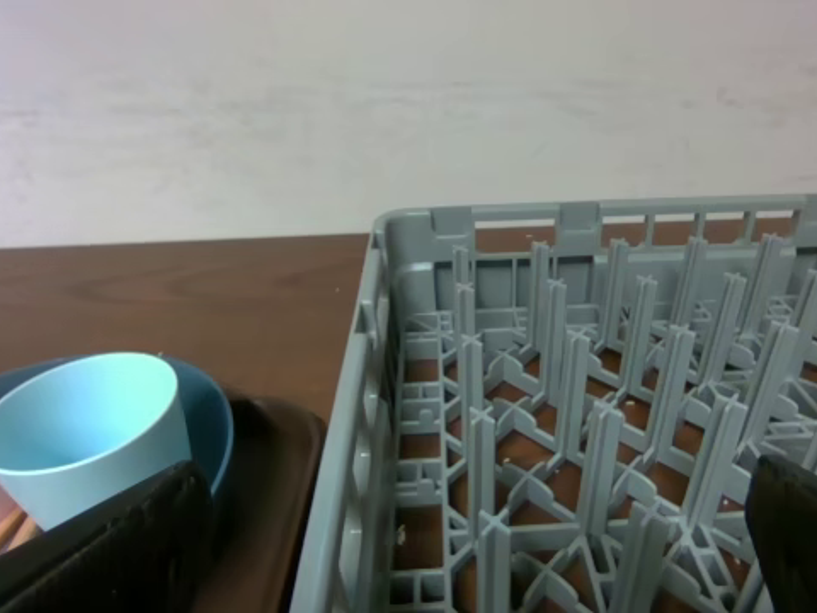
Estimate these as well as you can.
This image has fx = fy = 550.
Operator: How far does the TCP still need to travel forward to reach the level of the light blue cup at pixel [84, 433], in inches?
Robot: 5.7 in.
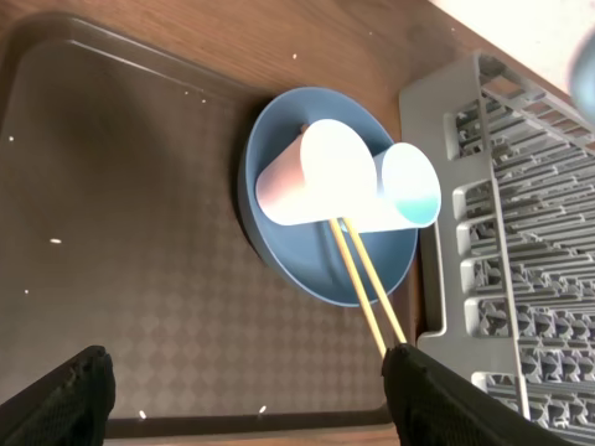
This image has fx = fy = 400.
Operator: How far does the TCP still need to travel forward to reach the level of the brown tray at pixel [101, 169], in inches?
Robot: 8.6 in.
